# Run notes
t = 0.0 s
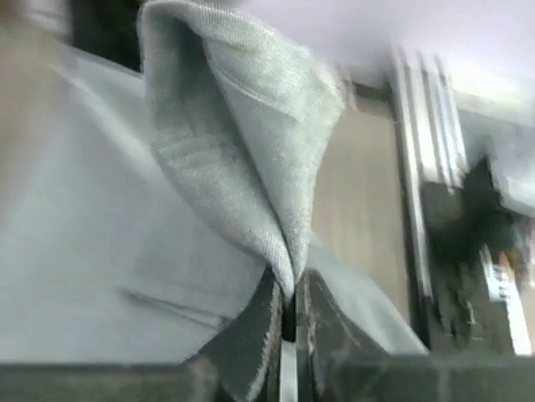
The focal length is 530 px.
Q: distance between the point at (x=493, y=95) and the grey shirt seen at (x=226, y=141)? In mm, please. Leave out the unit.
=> 704
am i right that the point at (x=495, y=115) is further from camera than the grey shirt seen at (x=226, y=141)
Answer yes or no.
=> yes
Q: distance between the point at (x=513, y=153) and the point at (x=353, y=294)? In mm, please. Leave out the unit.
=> 201
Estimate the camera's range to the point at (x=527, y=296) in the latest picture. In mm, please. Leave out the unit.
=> 595
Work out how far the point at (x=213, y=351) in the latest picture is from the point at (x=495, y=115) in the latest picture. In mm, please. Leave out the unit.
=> 750
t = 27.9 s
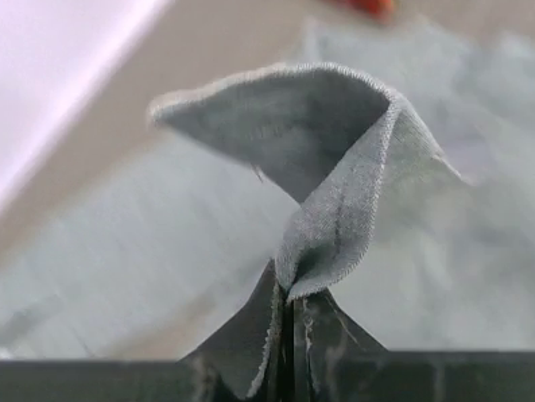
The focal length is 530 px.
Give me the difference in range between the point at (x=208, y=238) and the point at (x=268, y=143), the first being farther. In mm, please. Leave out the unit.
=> 324
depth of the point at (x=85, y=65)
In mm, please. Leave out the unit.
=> 508
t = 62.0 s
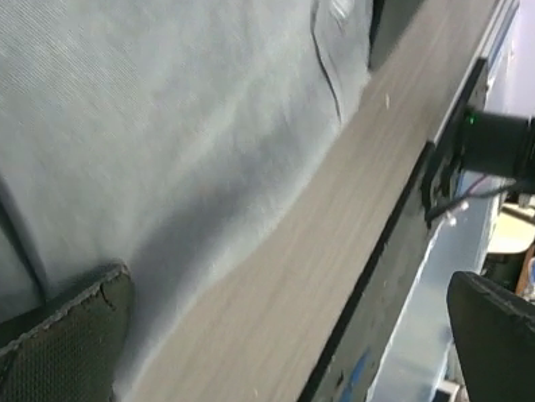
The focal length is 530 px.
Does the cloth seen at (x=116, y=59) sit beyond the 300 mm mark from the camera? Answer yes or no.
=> no
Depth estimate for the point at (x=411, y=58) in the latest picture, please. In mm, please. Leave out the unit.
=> 362
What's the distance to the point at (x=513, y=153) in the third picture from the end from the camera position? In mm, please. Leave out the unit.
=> 471
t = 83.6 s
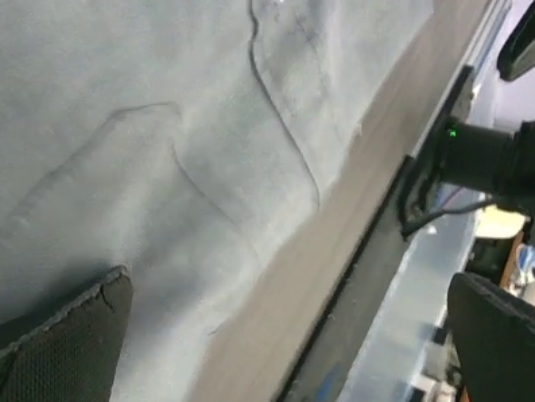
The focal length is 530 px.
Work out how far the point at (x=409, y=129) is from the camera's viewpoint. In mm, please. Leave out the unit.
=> 433
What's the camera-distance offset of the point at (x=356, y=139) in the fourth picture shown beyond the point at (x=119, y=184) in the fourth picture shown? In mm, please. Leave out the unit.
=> 190
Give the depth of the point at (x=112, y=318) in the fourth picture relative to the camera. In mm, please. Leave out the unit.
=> 134
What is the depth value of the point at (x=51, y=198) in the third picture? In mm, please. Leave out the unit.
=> 130
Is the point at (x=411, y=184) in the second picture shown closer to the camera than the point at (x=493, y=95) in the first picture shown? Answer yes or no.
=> yes
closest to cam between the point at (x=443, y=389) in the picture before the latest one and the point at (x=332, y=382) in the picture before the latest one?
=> point at (x=332, y=382) in the picture before the latest one
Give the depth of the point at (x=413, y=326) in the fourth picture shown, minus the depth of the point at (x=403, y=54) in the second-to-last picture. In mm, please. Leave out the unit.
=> 342
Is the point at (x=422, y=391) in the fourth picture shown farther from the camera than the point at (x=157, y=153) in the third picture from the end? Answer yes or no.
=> yes
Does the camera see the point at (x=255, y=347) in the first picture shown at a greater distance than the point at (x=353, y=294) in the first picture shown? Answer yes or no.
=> no
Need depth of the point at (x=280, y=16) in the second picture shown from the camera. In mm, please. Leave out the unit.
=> 514
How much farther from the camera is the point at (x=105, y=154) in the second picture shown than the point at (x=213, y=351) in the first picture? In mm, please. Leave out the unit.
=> 404
